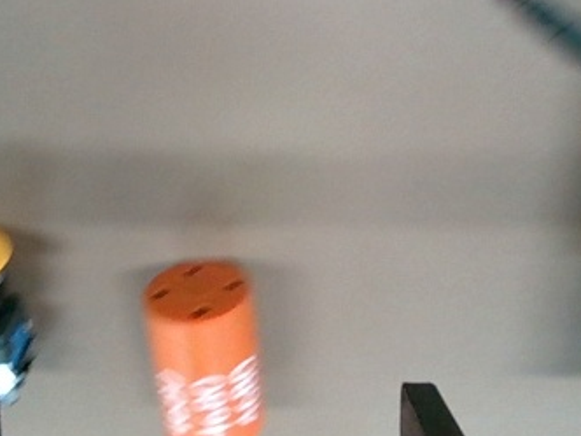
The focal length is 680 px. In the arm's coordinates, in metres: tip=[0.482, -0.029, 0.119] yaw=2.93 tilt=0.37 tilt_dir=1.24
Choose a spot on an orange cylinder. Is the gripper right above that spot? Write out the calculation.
Orange cylinder: at (205, 359)
Going straight down, the gripper lands at: (234, 155)
Error right in the image ≈ -0.011 m
Error up in the image ≈ -0.071 m
Image right, in the arm's axes = (cos(yaw), sin(yaw)) = (cos(2.93), sin(2.93)) = (-0.978, 0.210)
Image up, in the arm's axes = (-sin(yaw), cos(yaw)) = (-0.210, -0.978)
Move = error right * image right + error up * image up = -0.011 * (-0.978, 0.210) + (-0.071) * (-0.210, -0.978) = (0.026, 0.067) m
Goal = tip + move = (0.482, -0.029) + (0.026, 0.067) = (0.508, 0.038) m
Distance to move = sqrt(0.026^2 + 0.067^2) = 0.072 m
Lined up (within 0.02 m)? 0.072 >= 0.02, so no
